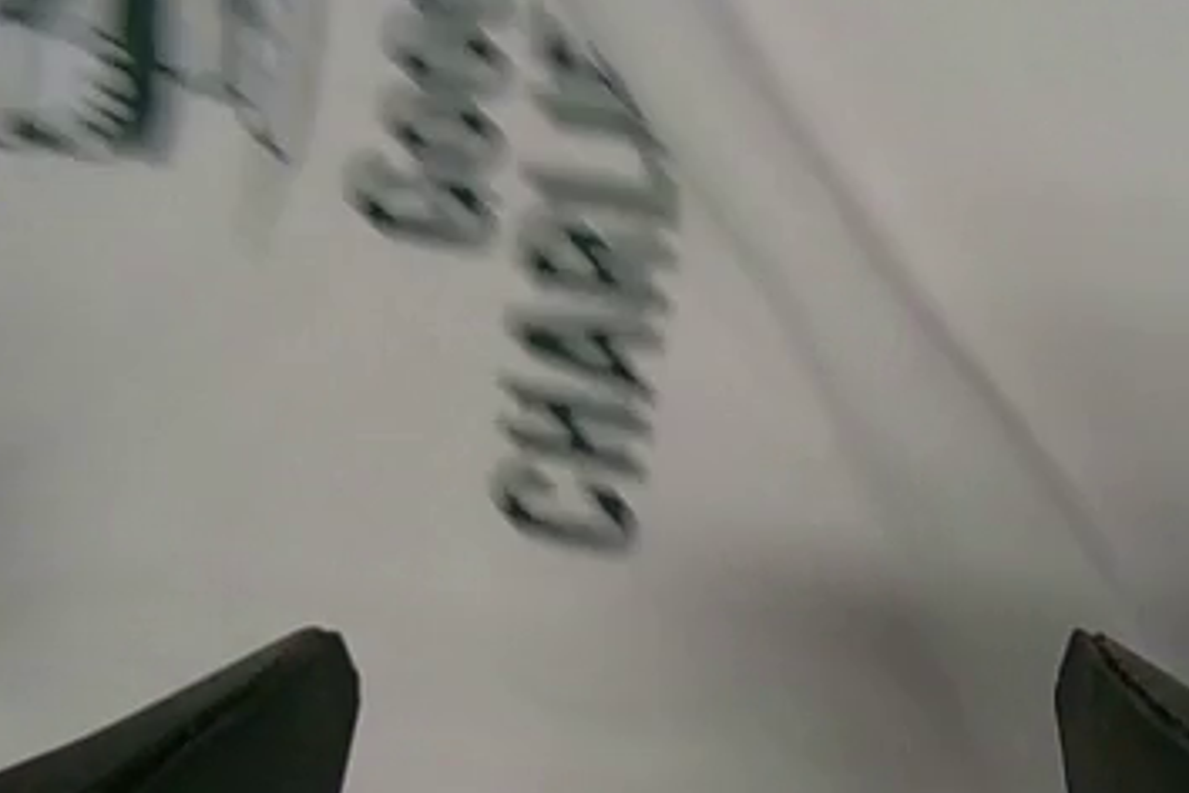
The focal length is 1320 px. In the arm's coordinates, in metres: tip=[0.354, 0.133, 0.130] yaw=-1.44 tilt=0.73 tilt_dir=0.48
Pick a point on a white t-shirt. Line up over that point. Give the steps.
White t-shirt: at (703, 220)
Spot straight below the gripper: (902, 485)
Offset right in the picture ≈ -0.040 m
Offset up in the picture ≈ 0.051 m
Picture right, in the arm's axes = (cos(yaw), sin(yaw)) = (cos(-1.44), sin(-1.44)) = (0.130, -0.991)
Picture up, in the arm's axes = (-sin(yaw), cos(yaw)) = (0.991, 0.130)
Move = offset right × picture right + offset up × picture up = -0.040 × (0.130, -0.991) + 0.051 × (0.991, 0.130) = (0.045, 0.046) m
New position = tip + move = (0.354, 0.133) + (0.045, 0.046) = (0.399, 0.179) m
Distance to move = √(0.045² + 0.046²) = 0.064 m
Lined up to begin with (within 0.02 m)? 0.064 ≥ 0.02, so no
